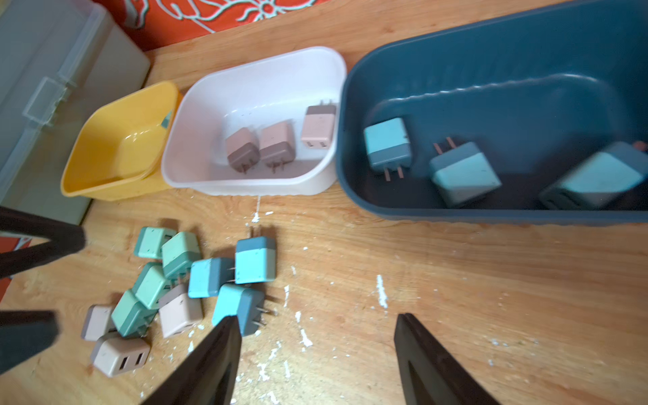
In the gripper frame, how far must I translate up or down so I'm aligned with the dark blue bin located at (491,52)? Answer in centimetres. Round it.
The TCP, moving up or down in the end effector's frame to center on the dark blue bin located at (491,52), needs to go 11 centimetres up.
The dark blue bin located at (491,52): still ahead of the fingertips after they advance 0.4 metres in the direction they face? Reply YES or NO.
NO
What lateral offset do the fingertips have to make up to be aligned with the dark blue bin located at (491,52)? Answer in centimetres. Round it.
For the dark blue bin located at (491,52): 17 centimetres to the right.
